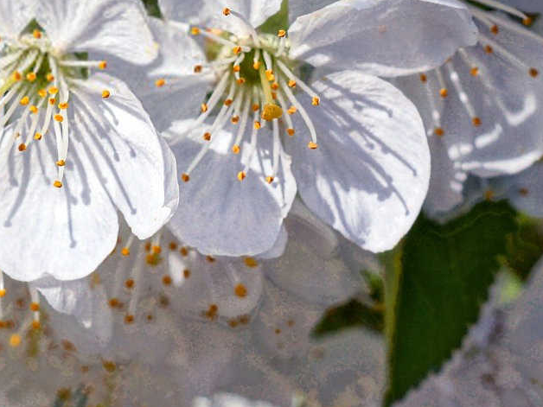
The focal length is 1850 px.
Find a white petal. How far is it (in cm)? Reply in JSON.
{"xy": [364, 160], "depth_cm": 14.8}
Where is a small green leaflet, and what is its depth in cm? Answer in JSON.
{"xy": [440, 289], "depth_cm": 16.0}
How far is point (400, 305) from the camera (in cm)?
15.7
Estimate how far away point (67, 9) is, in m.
0.14
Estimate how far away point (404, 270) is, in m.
0.16
